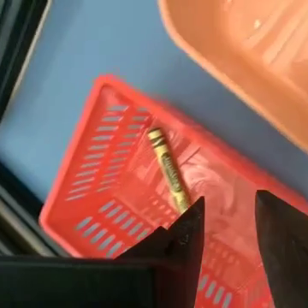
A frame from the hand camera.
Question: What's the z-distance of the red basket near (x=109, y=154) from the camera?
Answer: 0.195 meters

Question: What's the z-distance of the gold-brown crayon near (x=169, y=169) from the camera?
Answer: 0.196 meters

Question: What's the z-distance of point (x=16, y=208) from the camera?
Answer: 0.271 meters

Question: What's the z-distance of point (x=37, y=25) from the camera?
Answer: 0.230 meters

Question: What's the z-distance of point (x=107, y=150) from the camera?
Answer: 0.190 meters

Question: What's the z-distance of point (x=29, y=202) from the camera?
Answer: 0.276 meters

